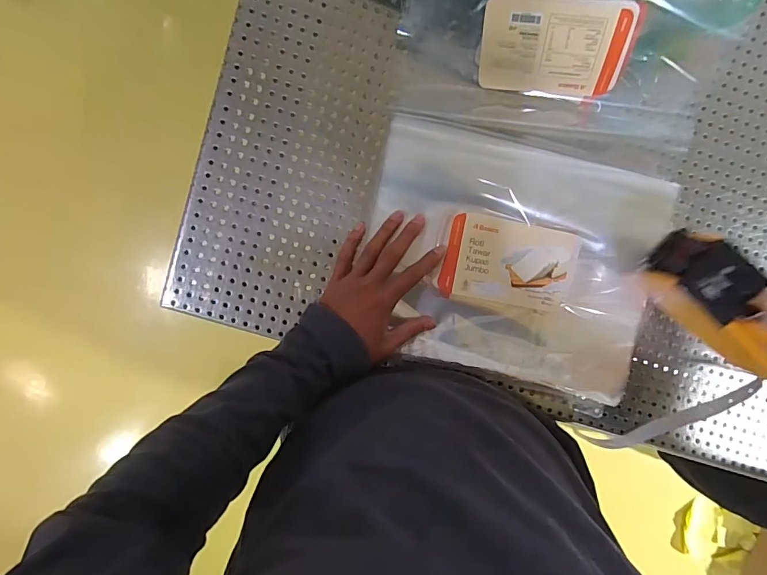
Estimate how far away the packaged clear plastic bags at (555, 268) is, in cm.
46.5
